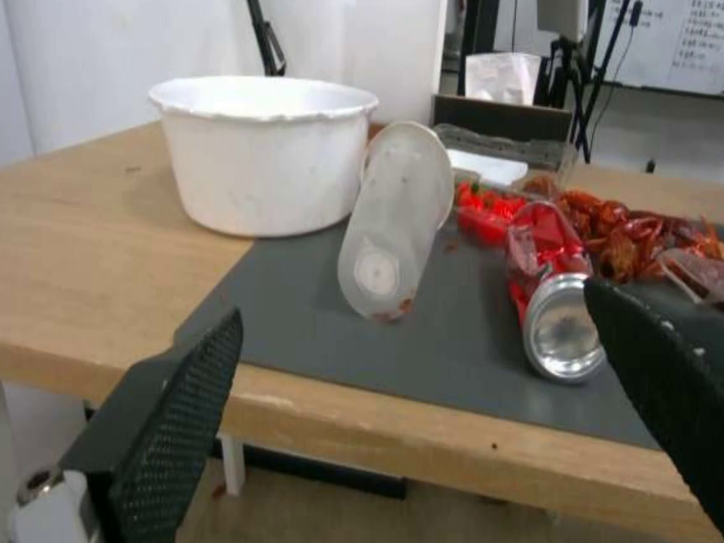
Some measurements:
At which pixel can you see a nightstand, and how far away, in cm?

I can't spot any nightstand.

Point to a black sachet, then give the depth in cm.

I don't see any black sachet in this image.

Depth reading at the cup? (in cm) Reply in plain English.

The cup sits 29.0 cm from the camera.

